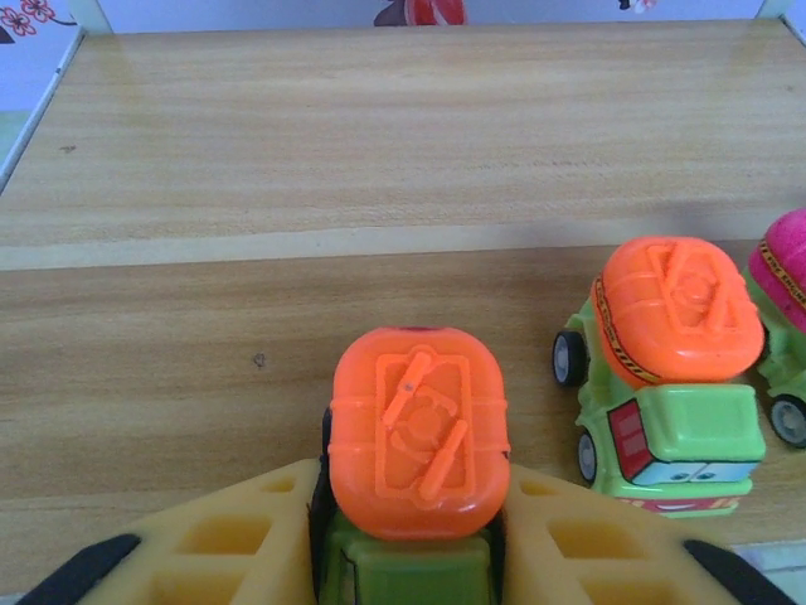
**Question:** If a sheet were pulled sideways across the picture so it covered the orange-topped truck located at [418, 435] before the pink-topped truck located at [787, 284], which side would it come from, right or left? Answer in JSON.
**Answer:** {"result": "left"}

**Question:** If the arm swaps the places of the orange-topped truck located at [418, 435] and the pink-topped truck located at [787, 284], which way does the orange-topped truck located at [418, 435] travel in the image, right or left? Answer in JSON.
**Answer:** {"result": "right"}

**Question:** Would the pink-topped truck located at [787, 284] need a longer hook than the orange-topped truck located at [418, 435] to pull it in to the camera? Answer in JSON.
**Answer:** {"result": "yes"}

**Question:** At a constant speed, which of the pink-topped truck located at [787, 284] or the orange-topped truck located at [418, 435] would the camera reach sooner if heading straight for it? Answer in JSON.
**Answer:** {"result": "the orange-topped truck"}

